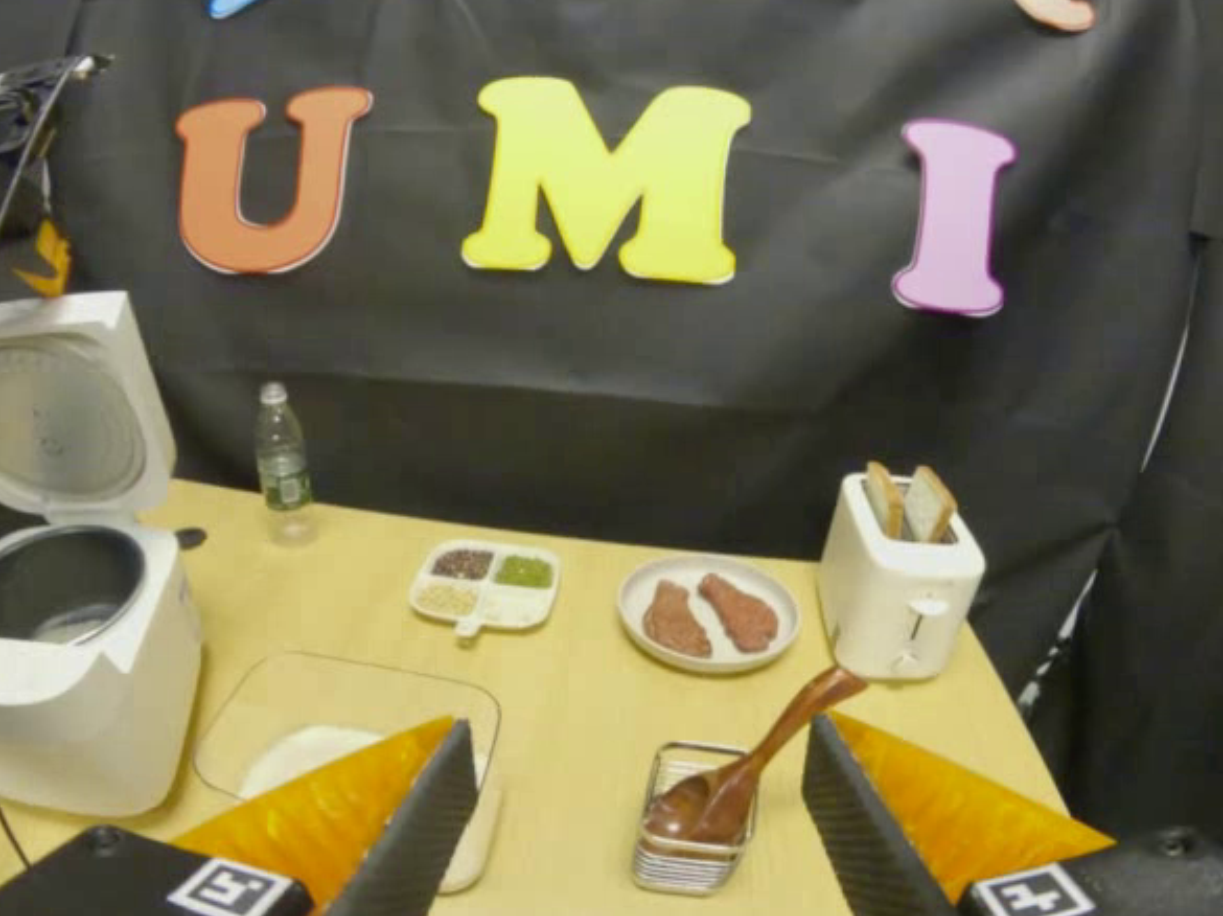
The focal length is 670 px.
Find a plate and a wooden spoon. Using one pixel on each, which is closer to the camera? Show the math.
Plate: pixel (678, 567), depth ≈ 81.5 cm
Wooden spoon: pixel (695, 814), depth ≈ 39.9 cm
Compare the depths: 39.9 < 81.5
Answer: wooden spoon
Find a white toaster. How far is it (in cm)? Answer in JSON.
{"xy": [900, 584], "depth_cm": 59.7}
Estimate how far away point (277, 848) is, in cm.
7.9
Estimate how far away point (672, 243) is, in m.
0.852
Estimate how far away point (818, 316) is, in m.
0.870
